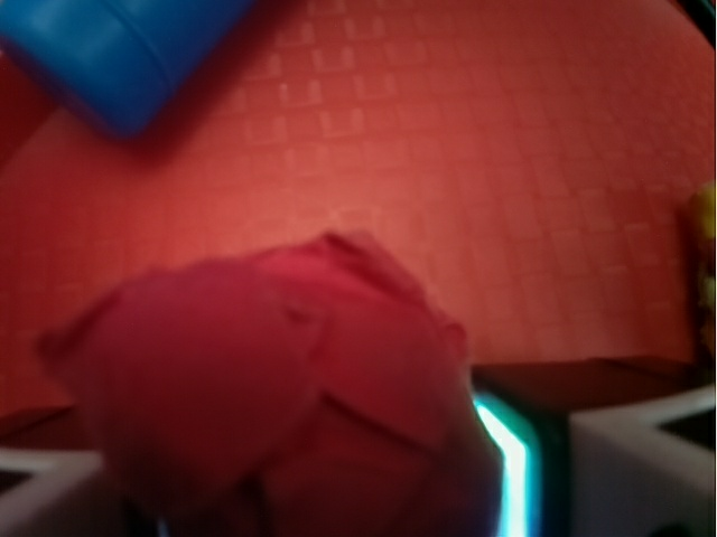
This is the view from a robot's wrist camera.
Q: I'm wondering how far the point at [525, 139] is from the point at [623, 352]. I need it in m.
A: About 0.049 metres
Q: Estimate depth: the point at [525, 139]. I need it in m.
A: About 0.079 metres
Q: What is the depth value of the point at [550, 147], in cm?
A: About 7.9 centimetres
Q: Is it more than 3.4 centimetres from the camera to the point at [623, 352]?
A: Yes
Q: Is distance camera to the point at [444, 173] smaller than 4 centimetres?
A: No
